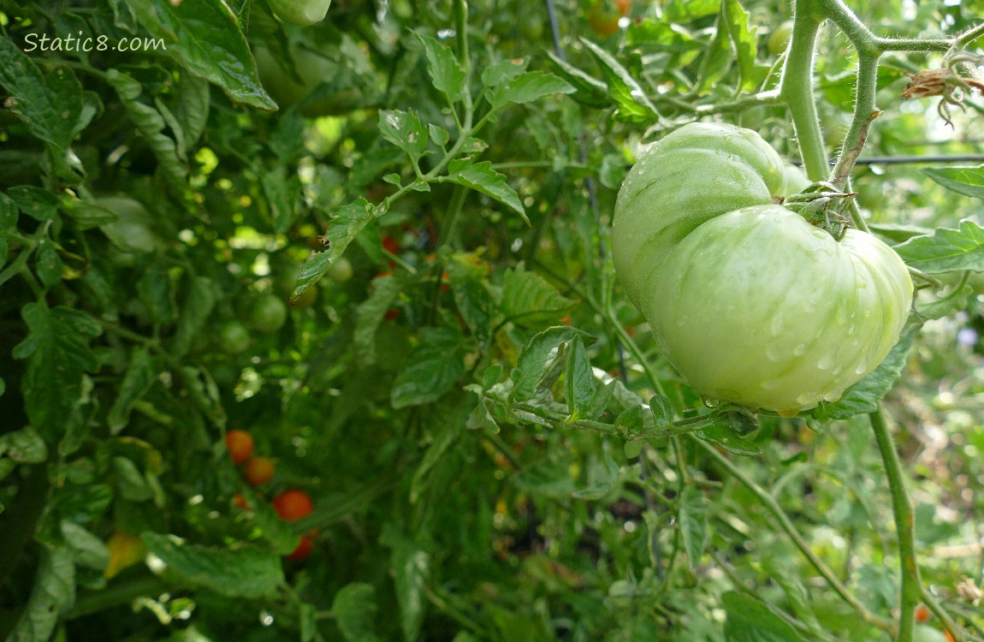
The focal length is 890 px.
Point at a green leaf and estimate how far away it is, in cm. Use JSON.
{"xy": [220, 567], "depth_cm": 47.5}
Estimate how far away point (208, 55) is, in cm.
30.9
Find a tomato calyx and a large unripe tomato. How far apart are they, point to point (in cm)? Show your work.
Tomato calyx: at (822, 207), depth ≈ 31.7 cm
Large unripe tomato: at (751, 275), depth ≈ 29.7 cm
Gap in the image plane ≈ 4.0 cm
Depth gap = 31.7 - 29.7 = 2.0 cm
Distance = √(gap in the image plane² + depth gap²) = √(4.0² + 2.0²) = 4.5 cm
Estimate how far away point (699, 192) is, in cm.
32.4
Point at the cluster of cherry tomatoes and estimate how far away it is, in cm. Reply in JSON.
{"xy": [261, 477], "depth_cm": 57.7}
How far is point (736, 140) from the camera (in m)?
0.336
